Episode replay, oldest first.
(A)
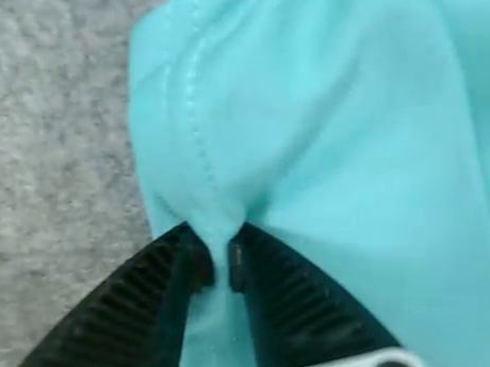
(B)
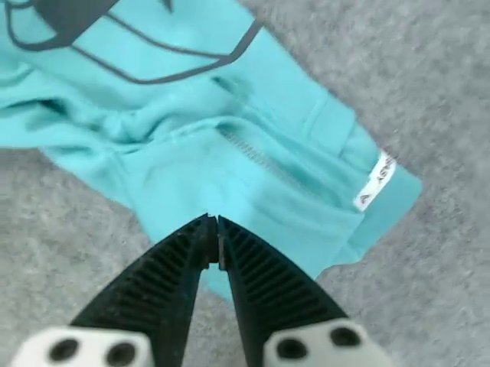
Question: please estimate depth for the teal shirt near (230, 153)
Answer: 17.8 centimeters

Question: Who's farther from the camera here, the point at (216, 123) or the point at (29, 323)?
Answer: the point at (29, 323)

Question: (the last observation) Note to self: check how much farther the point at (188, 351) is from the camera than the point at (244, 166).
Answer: 4.5 centimeters

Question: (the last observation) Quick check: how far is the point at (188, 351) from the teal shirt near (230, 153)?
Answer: 13.6 centimeters

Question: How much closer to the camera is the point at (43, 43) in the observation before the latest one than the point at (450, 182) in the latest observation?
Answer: 11.3 centimeters

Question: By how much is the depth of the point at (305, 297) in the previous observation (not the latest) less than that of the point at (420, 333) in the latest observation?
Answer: 15.2 centimeters

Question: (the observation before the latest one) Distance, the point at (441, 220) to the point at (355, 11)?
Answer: 5.3 centimeters

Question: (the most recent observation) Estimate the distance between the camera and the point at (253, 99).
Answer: 17.6 centimeters

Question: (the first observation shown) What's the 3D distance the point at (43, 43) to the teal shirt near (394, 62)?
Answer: 7.3 centimeters

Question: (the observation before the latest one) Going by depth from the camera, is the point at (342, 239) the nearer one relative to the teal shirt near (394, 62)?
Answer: no

